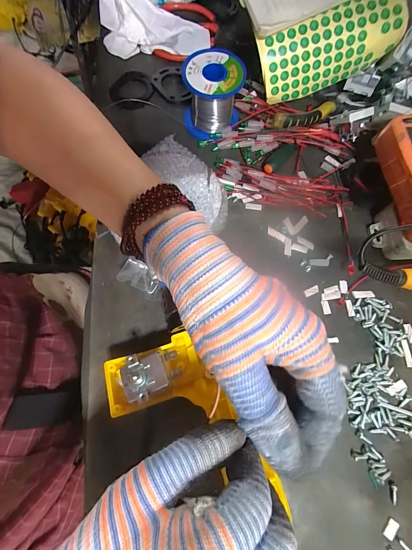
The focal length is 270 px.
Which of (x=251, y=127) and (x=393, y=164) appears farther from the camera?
(x=251, y=127)

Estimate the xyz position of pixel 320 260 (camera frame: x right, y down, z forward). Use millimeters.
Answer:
(119, -15, 284)

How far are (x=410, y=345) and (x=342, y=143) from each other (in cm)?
23.2

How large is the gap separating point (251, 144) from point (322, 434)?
11.48 inches

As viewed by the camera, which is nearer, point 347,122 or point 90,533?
point 90,533

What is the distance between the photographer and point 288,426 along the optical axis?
0.436 feet

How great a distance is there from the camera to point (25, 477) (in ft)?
0.926

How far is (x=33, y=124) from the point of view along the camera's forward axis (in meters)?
0.170

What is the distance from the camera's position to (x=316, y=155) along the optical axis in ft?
1.044

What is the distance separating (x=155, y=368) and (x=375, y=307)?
219 millimetres

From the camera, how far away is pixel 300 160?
31.6cm

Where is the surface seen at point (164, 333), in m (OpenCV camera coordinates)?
(-0.039, 0.054, 0.263)

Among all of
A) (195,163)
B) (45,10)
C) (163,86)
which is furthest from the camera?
(45,10)

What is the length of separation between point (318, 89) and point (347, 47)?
0.046 meters

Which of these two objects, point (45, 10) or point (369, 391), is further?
point (45, 10)

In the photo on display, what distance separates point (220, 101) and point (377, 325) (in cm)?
27.8

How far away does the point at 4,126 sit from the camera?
0.590 ft

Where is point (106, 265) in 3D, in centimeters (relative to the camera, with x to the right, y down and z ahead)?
(-10.1, -1.1, 28.1)

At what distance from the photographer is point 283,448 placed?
131mm

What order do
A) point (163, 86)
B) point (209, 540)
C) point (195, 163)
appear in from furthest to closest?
point (163, 86)
point (195, 163)
point (209, 540)

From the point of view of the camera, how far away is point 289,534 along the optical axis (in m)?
0.143

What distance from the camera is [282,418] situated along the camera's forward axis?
13.4cm

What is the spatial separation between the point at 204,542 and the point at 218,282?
0.113m
